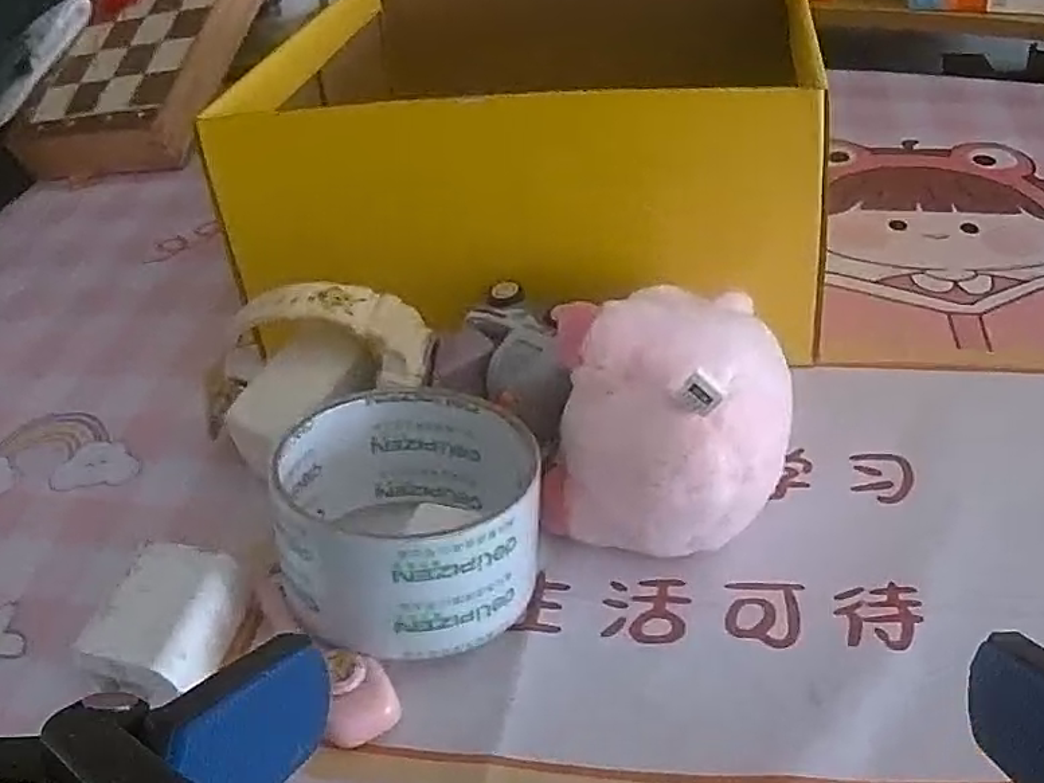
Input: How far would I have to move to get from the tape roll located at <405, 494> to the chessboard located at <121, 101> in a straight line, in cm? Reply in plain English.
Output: 42.7 cm or so.
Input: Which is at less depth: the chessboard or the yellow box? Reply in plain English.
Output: The yellow box.
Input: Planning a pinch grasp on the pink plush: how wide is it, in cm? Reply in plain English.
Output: That'd be about 6.8 cm.
